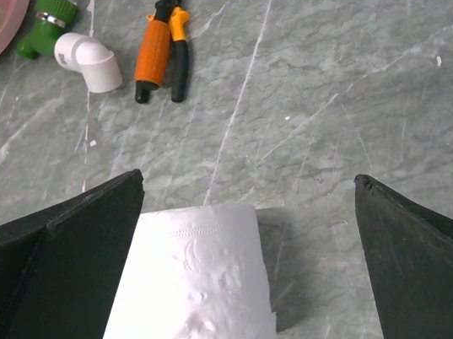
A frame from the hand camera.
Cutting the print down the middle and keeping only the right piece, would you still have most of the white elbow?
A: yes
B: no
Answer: B: no
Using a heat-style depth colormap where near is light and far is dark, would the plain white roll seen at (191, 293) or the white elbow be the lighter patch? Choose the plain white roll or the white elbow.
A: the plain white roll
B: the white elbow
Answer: A: the plain white roll
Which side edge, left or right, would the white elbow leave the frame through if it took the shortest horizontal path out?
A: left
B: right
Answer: A: left
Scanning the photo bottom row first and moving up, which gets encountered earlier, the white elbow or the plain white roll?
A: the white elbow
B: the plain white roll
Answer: B: the plain white roll
